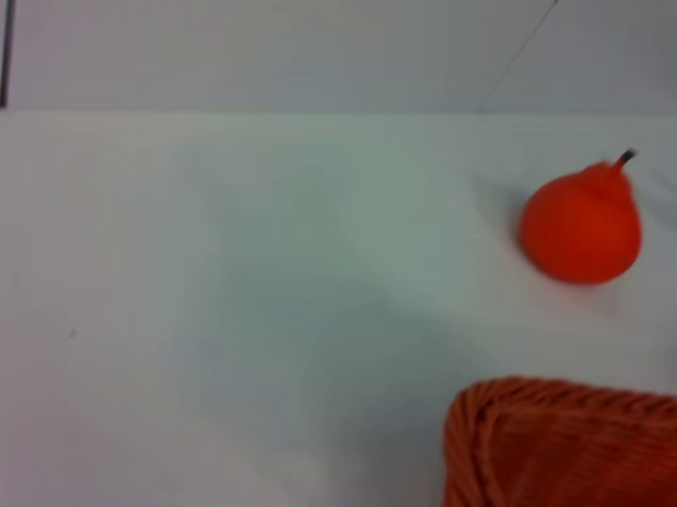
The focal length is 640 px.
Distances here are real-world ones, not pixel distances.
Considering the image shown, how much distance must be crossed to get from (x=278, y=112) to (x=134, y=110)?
0.328ft

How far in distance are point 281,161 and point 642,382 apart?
0.278 metres

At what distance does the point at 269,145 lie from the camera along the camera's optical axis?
0.431m

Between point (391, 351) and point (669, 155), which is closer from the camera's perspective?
point (391, 351)

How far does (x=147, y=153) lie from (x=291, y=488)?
0.209 meters

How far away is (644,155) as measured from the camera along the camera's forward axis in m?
0.662

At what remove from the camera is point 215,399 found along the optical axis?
30.0 cm

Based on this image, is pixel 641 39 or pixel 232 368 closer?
pixel 232 368

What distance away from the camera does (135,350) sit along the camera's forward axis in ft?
0.984

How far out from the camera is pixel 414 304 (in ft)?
1.285

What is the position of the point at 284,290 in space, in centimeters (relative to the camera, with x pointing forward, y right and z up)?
(35.8, -2.6, -1.9)

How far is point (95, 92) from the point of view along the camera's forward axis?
0.361 m

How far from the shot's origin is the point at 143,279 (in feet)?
1.070

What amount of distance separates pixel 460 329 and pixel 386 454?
107mm

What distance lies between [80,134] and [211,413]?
7.12 inches

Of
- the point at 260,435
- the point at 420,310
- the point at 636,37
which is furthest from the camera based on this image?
the point at 636,37

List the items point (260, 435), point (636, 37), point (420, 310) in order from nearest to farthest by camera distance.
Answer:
point (260, 435)
point (420, 310)
point (636, 37)

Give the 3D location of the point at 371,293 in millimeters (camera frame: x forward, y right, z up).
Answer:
(385, 24, -22)

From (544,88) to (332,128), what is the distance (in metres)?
0.219

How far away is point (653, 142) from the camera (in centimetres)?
69.4

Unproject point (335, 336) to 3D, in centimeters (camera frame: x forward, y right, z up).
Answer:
(35.2, 0.2, -4.4)

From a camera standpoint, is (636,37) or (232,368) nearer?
(232,368)

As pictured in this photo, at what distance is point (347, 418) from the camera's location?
0.321 m
